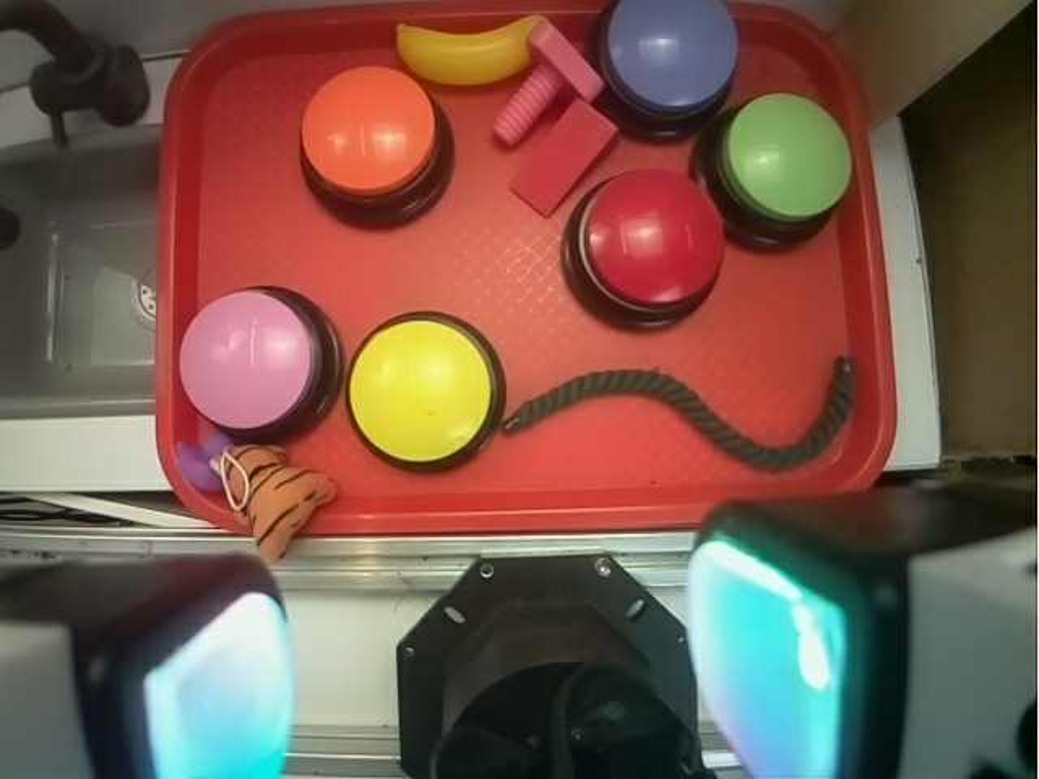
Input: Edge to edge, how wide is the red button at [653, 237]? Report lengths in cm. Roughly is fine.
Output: About 8 centimetres.
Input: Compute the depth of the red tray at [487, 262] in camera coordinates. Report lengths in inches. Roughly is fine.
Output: About 12 inches.
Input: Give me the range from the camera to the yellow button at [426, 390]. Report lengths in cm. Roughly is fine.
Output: About 26 centimetres.
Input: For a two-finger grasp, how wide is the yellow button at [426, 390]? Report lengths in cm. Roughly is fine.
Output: About 8 centimetres.
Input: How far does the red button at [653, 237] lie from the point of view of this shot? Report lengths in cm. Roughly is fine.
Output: About 27 centimetres.
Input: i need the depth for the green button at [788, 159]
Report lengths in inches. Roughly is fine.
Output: About 11 inches.
